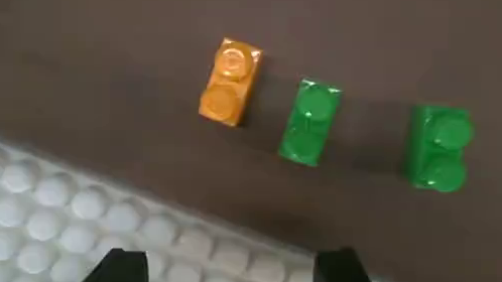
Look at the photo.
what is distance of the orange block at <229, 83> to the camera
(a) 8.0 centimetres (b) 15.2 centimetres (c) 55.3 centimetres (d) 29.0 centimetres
d
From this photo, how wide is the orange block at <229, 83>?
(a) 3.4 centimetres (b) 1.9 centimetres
a
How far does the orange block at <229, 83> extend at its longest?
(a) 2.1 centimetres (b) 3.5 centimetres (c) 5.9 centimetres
c
